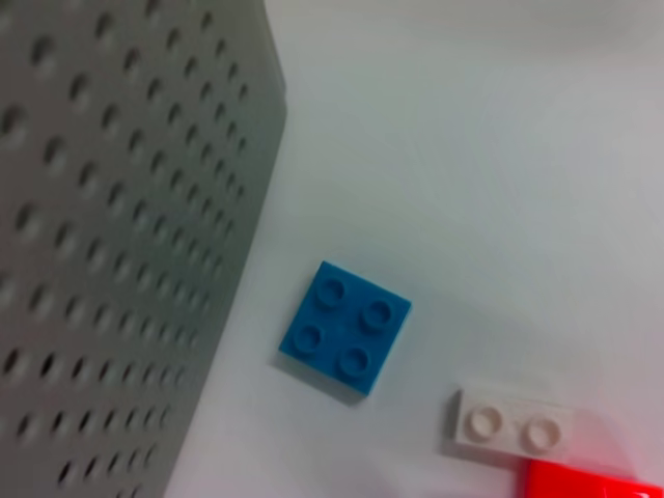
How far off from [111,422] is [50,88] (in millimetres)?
76

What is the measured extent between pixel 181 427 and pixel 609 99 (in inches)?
6.64

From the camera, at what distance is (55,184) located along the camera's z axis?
0.311 ft

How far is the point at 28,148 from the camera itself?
0.087 m

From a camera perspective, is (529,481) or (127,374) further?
(529,481)

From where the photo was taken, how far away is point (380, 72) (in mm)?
218

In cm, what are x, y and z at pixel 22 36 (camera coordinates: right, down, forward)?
(-3.7, -2.7, 7.9)

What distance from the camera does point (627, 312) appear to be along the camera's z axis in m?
0.193

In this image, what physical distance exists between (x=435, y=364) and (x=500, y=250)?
0.042m

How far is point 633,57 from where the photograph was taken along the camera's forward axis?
0.209 m

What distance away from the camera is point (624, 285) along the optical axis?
0.639 ft

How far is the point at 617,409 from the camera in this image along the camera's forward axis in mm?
188

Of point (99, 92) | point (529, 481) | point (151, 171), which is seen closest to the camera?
point (99, 92)

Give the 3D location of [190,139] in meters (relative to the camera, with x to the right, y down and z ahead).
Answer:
(-0.029, -0.024, 0.137)

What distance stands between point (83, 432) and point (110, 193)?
1.91 inches

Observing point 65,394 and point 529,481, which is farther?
point 529,481

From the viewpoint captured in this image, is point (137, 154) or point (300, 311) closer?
point (137, 154)

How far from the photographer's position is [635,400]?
0.617 ft

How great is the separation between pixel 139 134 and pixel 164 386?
0.070 m

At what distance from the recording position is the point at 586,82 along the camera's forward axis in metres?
0.209

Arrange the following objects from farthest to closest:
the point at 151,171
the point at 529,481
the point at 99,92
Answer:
the point at 529,481
the point at 151,171
the point at 99,92

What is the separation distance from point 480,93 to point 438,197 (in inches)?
1.52

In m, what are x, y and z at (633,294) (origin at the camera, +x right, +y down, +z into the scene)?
(0.094, 0.013, 0.194)
